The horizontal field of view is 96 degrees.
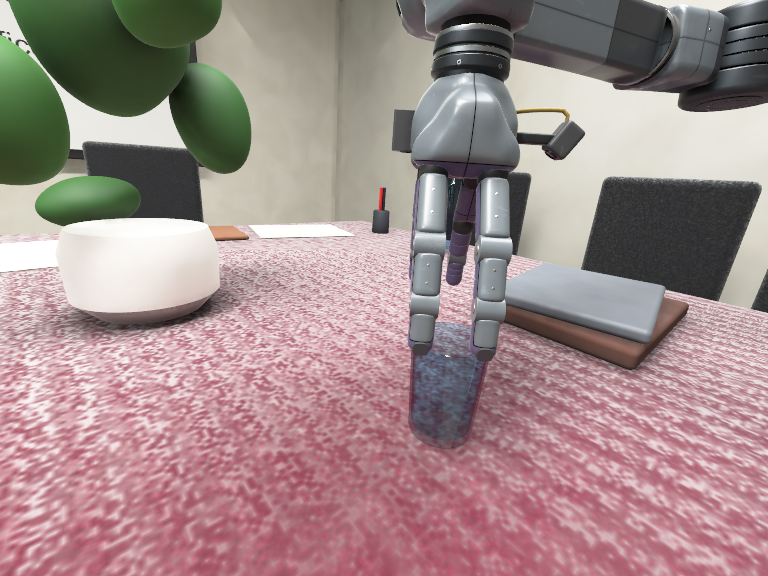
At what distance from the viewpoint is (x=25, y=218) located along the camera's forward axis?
233.3 cm

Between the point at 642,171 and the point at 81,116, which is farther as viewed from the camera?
the point at 81,116

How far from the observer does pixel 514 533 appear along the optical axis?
0.238m

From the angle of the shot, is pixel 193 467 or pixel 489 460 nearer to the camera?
pixel 193 467

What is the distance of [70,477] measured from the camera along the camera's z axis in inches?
10.09

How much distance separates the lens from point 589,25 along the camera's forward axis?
13.82 inches

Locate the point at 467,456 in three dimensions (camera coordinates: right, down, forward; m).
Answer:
(0.073, 0.147, 0.302)

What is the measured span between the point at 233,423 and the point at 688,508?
0.381 metres

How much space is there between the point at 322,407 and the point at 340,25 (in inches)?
158.54

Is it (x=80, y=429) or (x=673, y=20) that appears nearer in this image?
(x=80, y=429)

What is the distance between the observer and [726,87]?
413 mm

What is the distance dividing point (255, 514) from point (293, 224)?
4.434ft

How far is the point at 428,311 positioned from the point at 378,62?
3454 millimetres

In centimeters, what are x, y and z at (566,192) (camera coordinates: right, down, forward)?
(108.6, -56.8, 205.9)

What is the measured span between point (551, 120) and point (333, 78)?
234.1 cm

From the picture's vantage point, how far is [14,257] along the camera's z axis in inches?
29.76

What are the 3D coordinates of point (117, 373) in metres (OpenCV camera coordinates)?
(-0.295, 0.095, 0.383)

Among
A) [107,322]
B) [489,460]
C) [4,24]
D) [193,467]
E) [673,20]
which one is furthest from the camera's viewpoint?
[4,24]

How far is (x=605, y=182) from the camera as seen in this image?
1527 mm

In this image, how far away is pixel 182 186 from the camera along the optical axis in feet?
5.861

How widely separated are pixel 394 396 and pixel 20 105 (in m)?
0.477

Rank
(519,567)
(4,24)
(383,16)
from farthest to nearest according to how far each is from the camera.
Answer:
(383,16) > (4,24) > (519,567)

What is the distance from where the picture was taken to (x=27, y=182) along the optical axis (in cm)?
37.5
